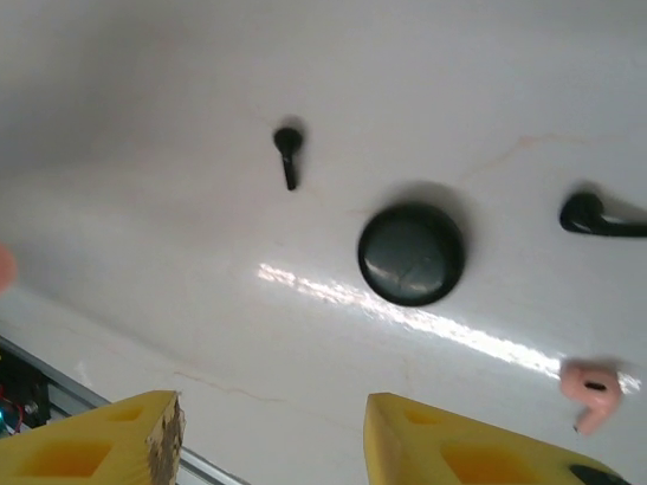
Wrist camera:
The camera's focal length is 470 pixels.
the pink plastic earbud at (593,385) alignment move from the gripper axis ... right by 13.3 cm, then down by 6.4 cm
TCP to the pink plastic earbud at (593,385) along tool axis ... 7.6 cm
